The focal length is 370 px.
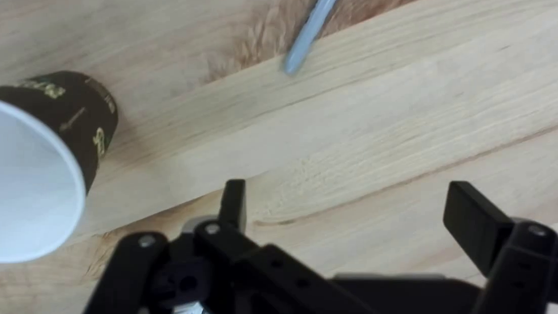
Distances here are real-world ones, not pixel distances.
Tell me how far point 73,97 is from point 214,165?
0.387 ft

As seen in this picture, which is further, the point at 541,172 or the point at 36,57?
the point at 541,172

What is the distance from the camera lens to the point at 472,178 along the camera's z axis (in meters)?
0.336

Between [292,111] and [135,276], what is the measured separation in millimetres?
213

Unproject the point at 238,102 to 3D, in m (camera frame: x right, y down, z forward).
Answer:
(-0.031, -0.041, 0.282)

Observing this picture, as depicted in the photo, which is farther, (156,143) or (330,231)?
(330,231)

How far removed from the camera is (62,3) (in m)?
0.240

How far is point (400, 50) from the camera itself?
278mm

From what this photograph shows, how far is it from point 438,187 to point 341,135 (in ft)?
0.353

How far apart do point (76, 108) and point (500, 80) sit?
1.003ft

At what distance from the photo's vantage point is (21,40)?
0.811ft

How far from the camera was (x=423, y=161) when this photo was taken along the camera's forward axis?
0.322m

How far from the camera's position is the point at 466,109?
1.000 feet

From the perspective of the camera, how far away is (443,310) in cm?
8.5

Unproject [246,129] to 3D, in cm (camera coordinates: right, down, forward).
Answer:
(-2.6, -2.2, 29.2)

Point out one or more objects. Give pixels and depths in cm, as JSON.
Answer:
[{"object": "cup", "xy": [60, 109], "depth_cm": 19.2}, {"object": "marker", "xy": [313, 25], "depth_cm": 25.3}]

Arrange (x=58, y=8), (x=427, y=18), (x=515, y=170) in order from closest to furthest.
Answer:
(x=58, y=8), (x=427, y=18), (x=515, y=170)

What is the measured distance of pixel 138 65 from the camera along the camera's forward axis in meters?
0.262
